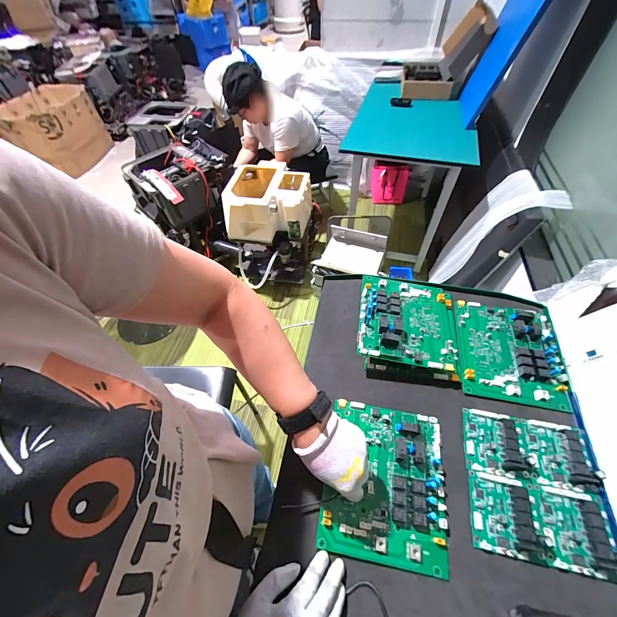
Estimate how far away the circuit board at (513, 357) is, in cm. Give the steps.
Opposite edges: (459, 358), (563, 358)
Physical size: about 19.5 cm
Size in pixels = 563 - 459 = 104 px
Focal length: about 290 px
Depth = focal length * physical size / size in pixels = 290 * 19.5 / 104 = 54.4 cm
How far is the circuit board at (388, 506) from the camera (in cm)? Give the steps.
Opposite edges: (382, 407), (382, 565)
Physical size: about 23.1 cm
Size in pixels = 565 - 407 = 158 px
Depth = focal length * physical size / size in pixels = 290 * 23.1 / 158 = 42.4 cm
